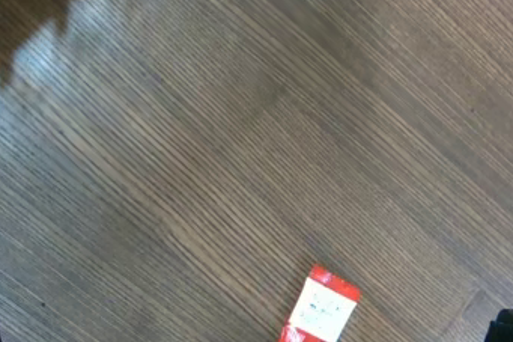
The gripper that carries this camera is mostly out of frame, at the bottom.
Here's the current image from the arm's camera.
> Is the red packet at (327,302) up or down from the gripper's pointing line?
Down
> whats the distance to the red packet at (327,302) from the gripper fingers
Roughly 16.9 cm
